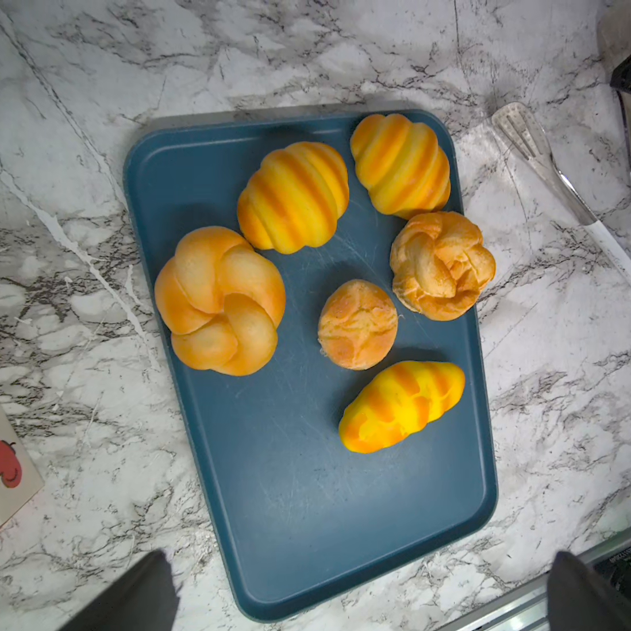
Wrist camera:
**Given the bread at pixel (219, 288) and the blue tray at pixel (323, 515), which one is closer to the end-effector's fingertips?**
the bread

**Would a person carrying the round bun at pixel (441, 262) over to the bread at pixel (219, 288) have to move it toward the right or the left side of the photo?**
left

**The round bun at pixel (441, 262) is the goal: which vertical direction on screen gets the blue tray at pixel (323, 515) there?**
up

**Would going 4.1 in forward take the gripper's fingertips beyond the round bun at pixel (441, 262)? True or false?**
false

